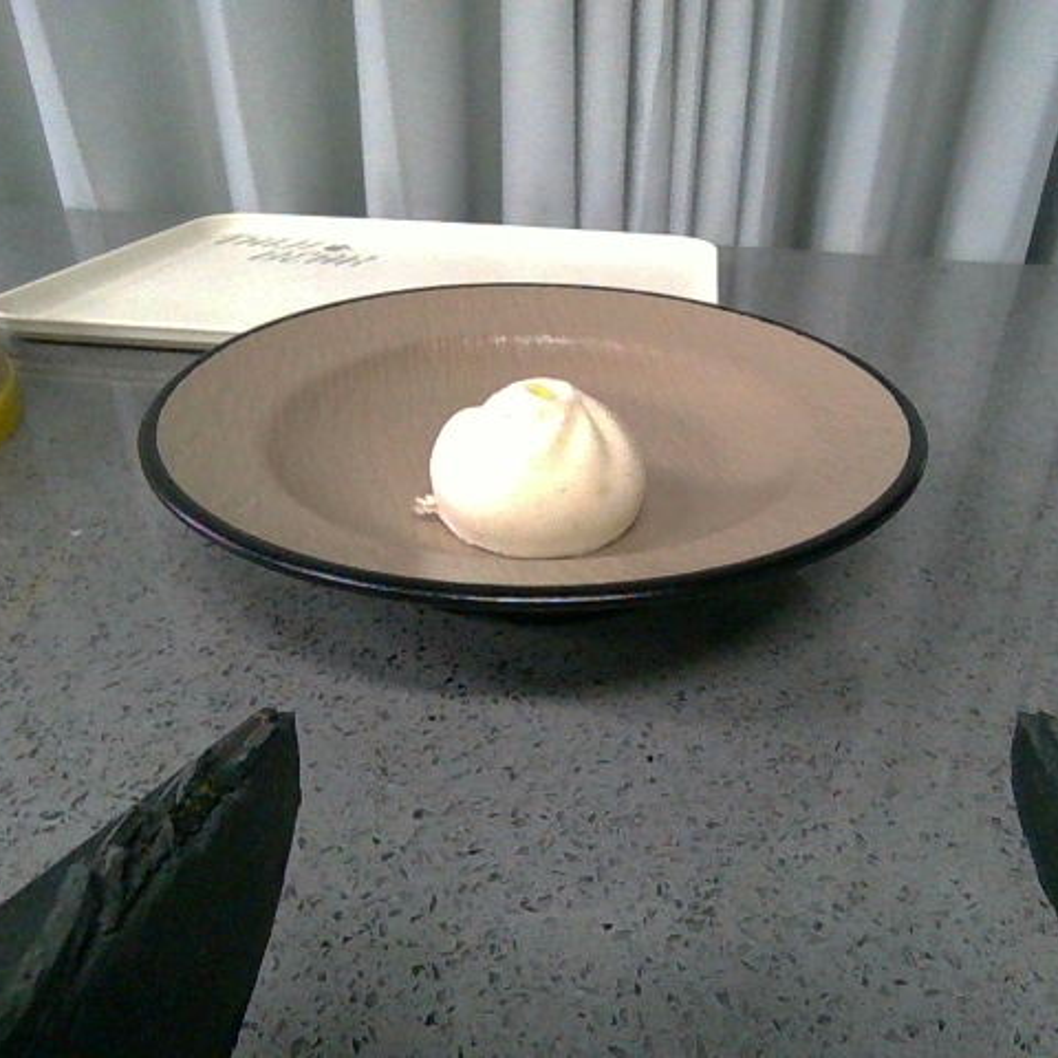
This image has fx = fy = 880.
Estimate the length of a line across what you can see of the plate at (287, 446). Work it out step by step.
Real size ≈ 20.4 cm
Edge pixels: (139, 447), (924, 447)
Apparent size = 924 - 139 = 785 px
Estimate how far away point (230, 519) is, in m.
0.196
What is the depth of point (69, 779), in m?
0.192
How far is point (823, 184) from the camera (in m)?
0.664
